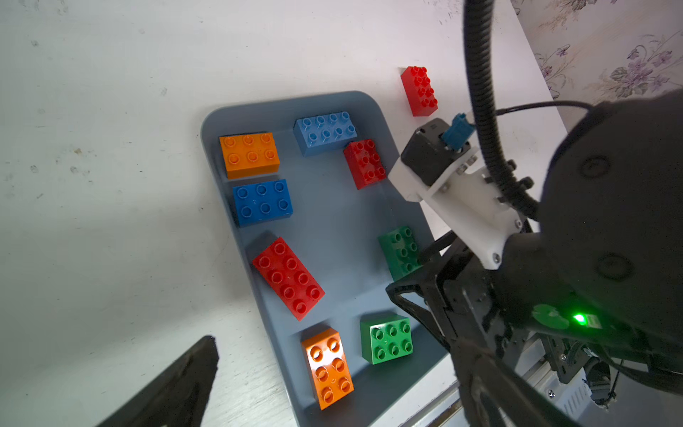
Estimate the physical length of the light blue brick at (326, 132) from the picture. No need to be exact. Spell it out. three inches
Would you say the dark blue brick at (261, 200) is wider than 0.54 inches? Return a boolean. true
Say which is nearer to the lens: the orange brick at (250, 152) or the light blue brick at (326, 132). the orange brick
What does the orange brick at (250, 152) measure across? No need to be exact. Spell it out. two inches
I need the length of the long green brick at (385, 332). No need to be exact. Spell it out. two inches
